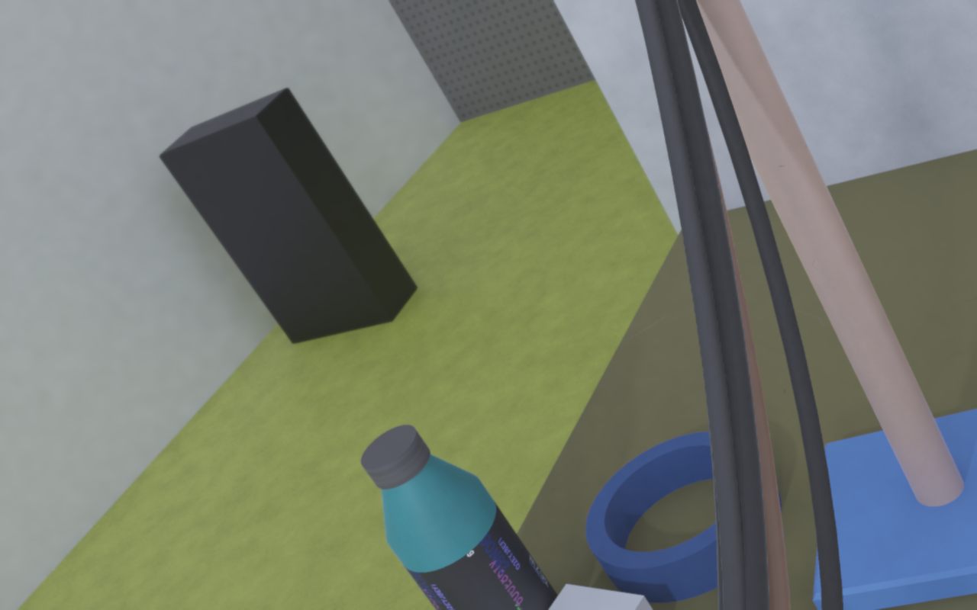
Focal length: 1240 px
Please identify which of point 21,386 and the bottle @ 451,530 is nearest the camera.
The bottle @ 451,530
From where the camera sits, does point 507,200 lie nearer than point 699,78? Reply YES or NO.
NO
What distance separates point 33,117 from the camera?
9.8 ft
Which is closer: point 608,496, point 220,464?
Point 608,496
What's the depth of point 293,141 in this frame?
9.5 ft
